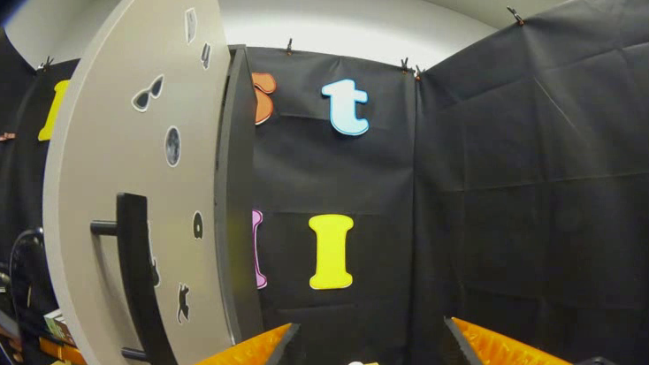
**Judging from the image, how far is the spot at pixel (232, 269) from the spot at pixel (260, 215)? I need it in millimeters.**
533 mm.

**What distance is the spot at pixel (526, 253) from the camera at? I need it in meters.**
0.626 m.

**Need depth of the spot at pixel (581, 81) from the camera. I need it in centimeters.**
47.9 cm.

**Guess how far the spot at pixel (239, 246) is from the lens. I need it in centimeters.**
53.1 cm.

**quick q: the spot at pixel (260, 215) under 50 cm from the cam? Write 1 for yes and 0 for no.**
0

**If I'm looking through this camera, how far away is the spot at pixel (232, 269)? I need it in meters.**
0.453 m.

